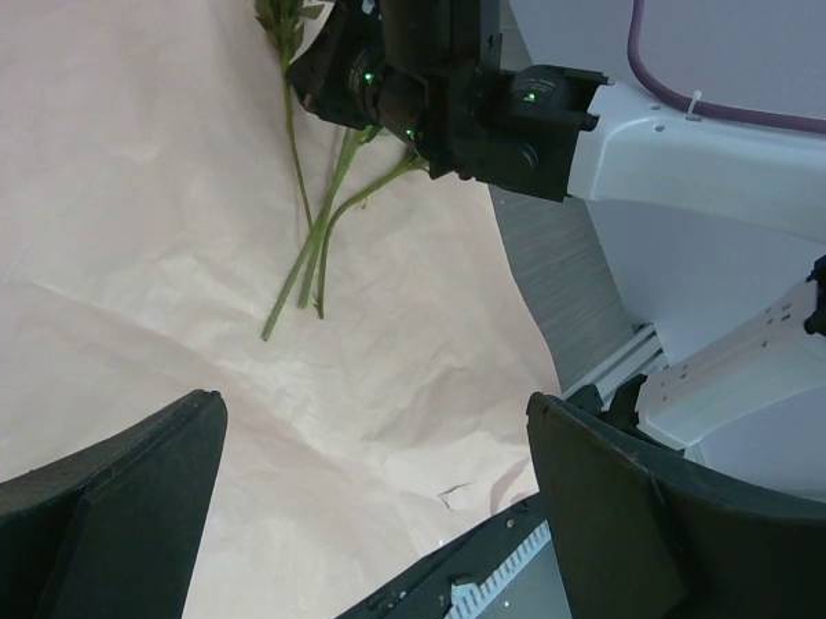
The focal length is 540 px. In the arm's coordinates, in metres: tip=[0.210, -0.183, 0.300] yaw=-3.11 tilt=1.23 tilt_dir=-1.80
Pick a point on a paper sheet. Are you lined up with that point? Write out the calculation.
Paper sheet: at (124, 226)
Going straight down, the gripper lands at: (139, 448)
Gap right in the image ≈ -0.027 m
Gap up in the image ≈ 0.159 m
Image right, in the arm's axes = (cos(yaw), sin(yaw)) = (cos(-3.11), sin(-3.11)) = (-1.000, -0.032)
Image up, in the arm's axes = (-sin(yaw), cos(yaw)) = (0.032, -1.000)
Move = gap right * image right + gap up * image up = -0.027 * (-1.000, -0.032) + 0.159 * (0.032, -1.000) = (0.032, -0.158) m
Target = tip + move = (0.210, -0.183) + (0.032, -0.158) = (0.242, -0.341) m
Distance to move = sqrt(0.032^2 + (-0.158)^2) = 0.161 m
Lined up (within 0.02 m)? 0.161 >= 0.02, so no
